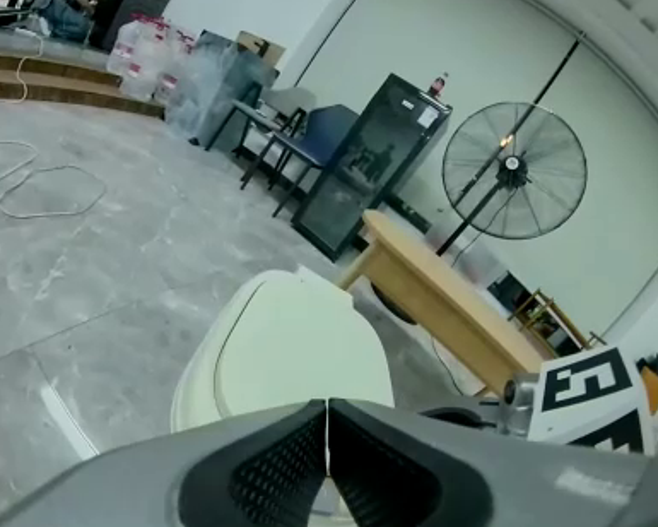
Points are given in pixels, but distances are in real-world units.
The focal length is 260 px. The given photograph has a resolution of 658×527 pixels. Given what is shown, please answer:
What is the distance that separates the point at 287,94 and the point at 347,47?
71.1 centimetres

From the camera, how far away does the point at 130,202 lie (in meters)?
0.857

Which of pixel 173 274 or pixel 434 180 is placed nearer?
pixel 173 274

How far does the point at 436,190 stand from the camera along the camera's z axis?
1.931 m

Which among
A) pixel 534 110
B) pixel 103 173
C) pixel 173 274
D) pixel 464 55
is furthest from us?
pixel 464 55

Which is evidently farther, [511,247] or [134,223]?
[511,247]

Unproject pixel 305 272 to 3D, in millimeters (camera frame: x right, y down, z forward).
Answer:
(-38, 15, 407)

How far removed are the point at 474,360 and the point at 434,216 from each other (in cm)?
154.0

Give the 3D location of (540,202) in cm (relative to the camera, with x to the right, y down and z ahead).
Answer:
(111.0, -32.9, 112.1)

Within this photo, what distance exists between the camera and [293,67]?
193.3cm

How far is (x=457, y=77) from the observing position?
163.6cm

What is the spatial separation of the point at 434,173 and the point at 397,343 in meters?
1.378

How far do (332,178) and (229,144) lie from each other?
119.3cm

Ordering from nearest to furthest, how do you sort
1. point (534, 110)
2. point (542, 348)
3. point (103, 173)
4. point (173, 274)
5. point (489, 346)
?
point (489, 346), point (173, 274), point (103, 173), point (534, 110), point (542, 348)

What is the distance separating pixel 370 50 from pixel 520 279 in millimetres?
2252

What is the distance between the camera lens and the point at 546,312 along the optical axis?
1.758m

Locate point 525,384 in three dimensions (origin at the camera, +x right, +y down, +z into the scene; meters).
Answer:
(0.131, 0.079, 0.137)

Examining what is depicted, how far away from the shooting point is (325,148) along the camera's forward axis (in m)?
1.690

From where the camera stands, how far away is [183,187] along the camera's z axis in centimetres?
118.5

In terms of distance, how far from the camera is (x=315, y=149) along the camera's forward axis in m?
1.724

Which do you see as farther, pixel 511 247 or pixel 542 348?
pixel 511 247

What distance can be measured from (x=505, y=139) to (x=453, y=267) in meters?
0.879

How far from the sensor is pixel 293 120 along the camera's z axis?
1652 mm
